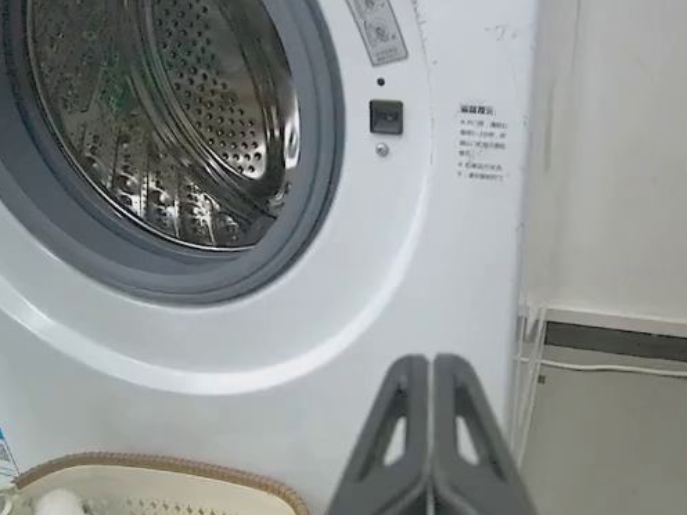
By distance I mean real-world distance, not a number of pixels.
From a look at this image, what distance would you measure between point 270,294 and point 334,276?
0.061 metres

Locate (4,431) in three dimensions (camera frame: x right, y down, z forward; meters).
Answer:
(-0.355, 0.183, 0.733)

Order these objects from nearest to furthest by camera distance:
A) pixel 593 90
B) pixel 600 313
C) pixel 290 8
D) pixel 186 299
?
1. pixel 290 8
2. pixel 186 299
3. pixel 593 90
4. pixel 600 313

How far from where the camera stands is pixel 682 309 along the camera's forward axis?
955mm

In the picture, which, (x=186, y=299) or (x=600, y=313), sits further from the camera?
(x=600, y=313)

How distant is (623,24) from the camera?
848 mm

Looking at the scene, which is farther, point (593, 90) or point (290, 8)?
point (593, 90)

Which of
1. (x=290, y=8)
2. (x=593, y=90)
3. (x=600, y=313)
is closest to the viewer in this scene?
(x=290, y=8)

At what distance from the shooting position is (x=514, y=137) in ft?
1.367

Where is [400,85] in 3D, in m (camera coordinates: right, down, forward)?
(0.038, -0.110, 0.449)

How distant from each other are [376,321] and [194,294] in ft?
0.559

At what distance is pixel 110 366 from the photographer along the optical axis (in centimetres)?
63.8

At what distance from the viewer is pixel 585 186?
0.940 metres

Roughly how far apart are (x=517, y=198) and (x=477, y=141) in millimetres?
44

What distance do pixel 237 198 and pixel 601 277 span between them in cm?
53.9

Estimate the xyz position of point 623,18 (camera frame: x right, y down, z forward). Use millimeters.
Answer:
(348, -297, 846)

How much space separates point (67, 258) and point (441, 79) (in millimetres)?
378

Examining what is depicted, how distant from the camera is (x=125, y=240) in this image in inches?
25.43

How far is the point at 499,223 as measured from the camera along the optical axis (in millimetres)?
440

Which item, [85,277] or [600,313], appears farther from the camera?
[600,313]

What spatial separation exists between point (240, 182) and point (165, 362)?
1.276 feet

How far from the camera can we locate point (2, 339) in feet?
2.197

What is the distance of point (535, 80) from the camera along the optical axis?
1.325ft
